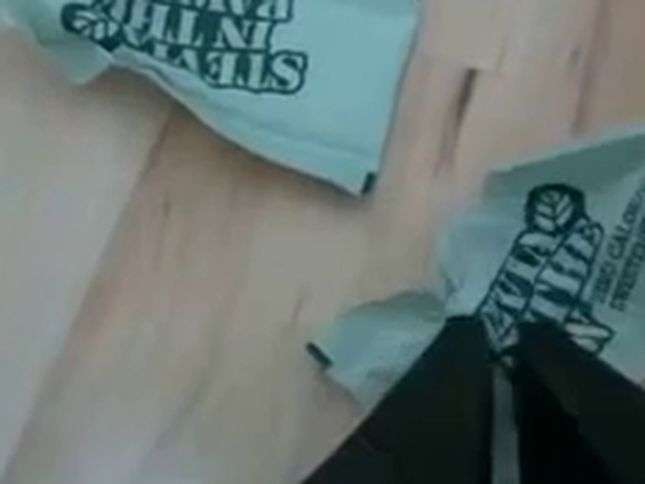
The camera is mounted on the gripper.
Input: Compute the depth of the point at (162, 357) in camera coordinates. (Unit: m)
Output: 0.12 m from the camera.
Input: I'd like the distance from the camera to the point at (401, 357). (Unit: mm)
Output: Looks like 110 mm.
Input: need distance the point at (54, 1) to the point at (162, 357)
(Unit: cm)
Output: 5 cm
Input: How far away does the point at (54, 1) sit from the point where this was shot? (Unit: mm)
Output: 119 mm or so.
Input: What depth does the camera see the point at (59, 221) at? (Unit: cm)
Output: I'd estimate 12 cm.
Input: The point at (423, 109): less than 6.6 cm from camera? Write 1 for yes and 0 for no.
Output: 0
